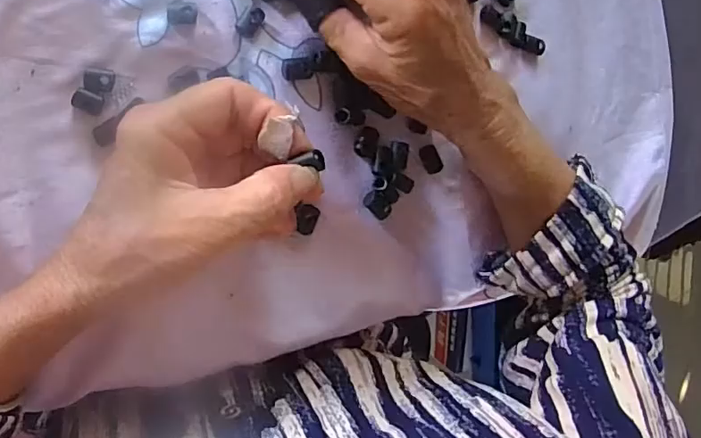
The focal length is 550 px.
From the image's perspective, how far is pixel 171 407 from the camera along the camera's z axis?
294 mm

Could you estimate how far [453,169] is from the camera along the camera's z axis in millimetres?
321

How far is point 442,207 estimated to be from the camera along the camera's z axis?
1.062 feet

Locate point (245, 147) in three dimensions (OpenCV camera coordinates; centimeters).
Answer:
(-4.7, -3.2, 24.0)

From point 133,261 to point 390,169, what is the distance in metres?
0.153

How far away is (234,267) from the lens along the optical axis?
0.935 feet

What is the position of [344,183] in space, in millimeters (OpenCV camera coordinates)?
(-3, -18, 290)

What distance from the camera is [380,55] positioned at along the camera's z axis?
24.5 cm

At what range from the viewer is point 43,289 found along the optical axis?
0.197 meters

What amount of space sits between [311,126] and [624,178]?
0.256 m

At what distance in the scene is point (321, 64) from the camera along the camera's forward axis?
10.66 inches

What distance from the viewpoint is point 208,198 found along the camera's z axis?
20.6cm

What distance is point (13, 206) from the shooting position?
228 mm

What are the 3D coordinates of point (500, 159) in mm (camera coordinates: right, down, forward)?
(78, -28, 274)
